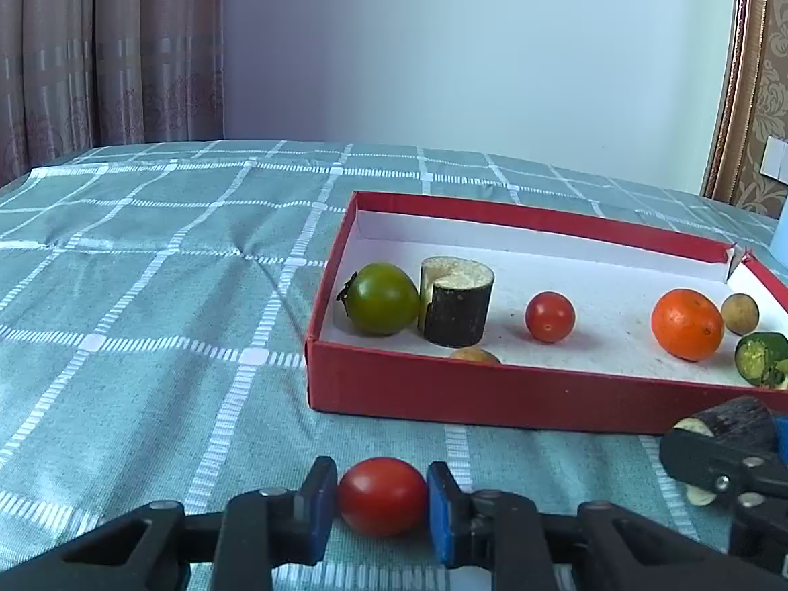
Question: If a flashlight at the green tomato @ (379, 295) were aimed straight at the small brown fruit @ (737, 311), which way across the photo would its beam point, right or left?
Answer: Right.

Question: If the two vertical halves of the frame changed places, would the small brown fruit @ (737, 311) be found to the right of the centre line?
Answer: No.

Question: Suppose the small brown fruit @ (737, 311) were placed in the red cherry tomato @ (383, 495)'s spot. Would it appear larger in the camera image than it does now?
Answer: Yes.

